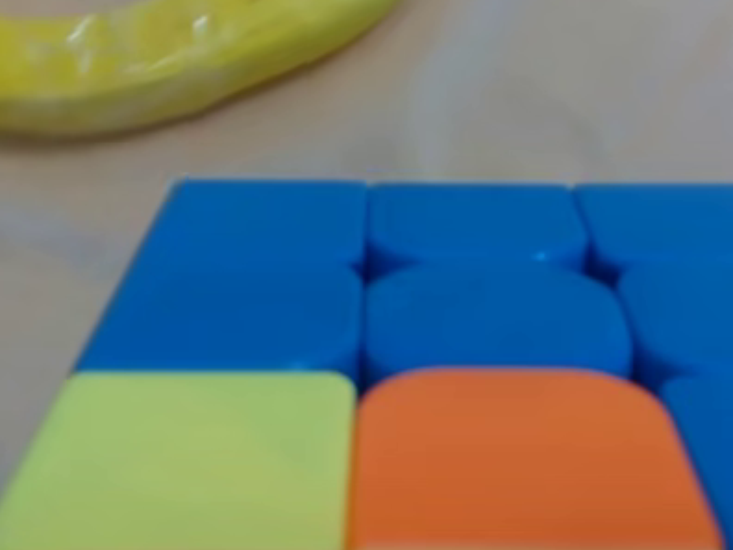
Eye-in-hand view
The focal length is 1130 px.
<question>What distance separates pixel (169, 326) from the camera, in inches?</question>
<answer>The depth of pixel (169, 326) is 3.4 in.</answer>
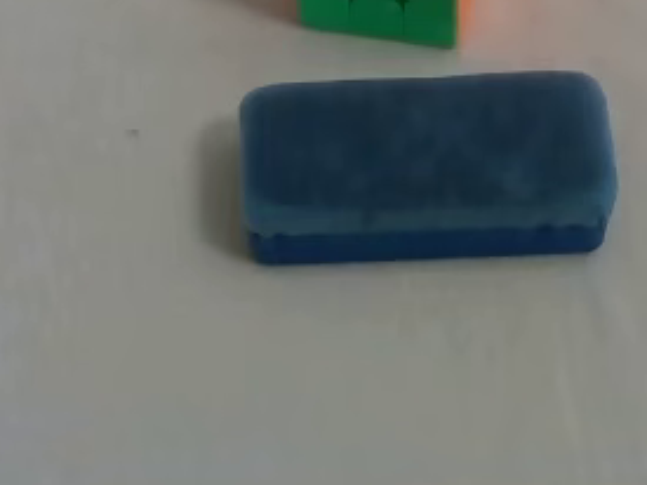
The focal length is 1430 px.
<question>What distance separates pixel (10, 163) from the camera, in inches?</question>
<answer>The depth of pixel (10, 163) is 18.7 in.</answer>
